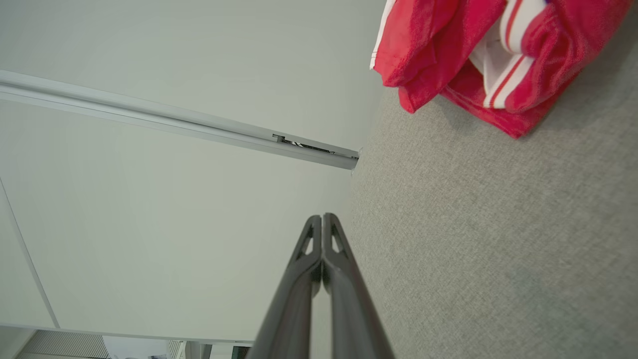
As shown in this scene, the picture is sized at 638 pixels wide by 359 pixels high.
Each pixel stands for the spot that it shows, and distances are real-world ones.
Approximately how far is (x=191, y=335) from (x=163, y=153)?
866 millimetres

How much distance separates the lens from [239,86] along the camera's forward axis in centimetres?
66.1

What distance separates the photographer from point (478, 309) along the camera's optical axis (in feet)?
0.526

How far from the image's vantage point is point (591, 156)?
11.7 centimetres

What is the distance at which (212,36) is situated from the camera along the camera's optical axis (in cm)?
60.8

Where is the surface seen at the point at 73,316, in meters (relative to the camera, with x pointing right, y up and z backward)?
(-1.124, -0.540, -1.055)

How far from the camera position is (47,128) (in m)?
0.683

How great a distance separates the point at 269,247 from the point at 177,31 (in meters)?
0.689

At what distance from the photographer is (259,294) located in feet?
3.267

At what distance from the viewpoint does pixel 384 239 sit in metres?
0.320

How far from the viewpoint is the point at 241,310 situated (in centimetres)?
104.2

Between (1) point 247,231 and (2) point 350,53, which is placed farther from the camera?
(1) point 247,231

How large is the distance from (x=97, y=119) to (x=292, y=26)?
612 mm

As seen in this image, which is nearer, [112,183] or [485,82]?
[485,82]

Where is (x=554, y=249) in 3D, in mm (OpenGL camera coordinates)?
(124, -27, -125)

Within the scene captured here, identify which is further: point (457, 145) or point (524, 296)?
point (457, 145)

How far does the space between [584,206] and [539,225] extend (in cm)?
2.4
